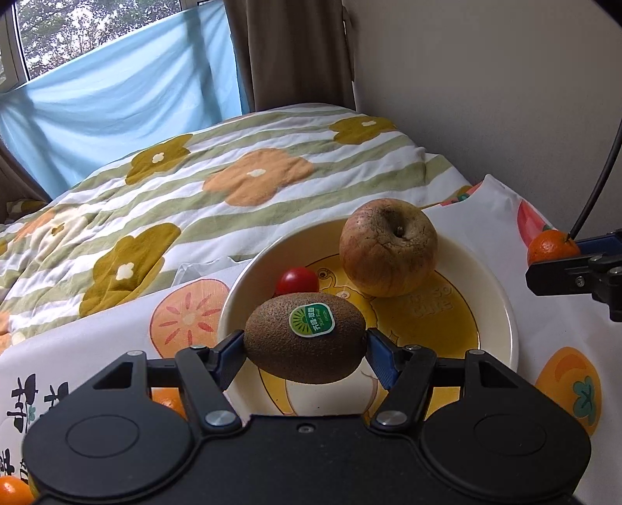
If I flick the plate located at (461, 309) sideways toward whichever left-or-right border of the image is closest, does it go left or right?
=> right
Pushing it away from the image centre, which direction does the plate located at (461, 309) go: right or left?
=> right
